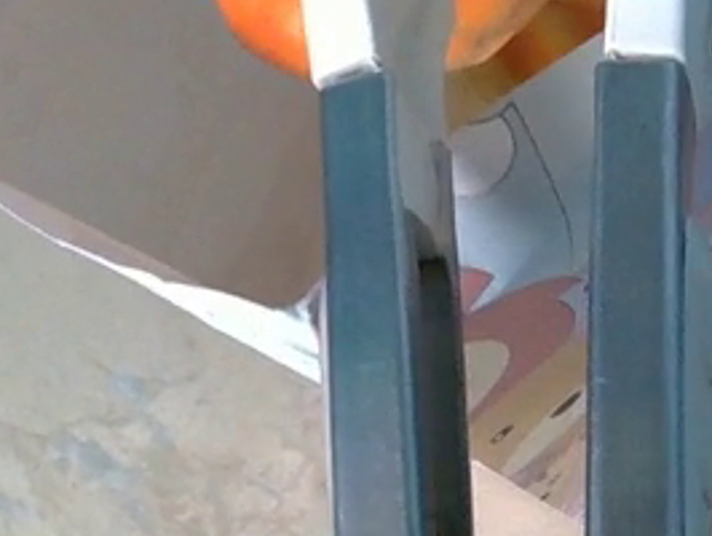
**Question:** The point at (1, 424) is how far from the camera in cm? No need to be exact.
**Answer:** 44cm

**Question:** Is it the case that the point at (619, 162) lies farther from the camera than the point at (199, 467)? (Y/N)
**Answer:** N

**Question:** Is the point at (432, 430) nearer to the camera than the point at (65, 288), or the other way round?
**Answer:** the point at (432, 430)

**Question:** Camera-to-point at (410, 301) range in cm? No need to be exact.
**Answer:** 8cm

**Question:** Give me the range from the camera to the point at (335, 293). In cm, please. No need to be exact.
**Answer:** 8cm

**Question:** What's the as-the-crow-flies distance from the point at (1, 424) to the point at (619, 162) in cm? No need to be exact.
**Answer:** 39cm

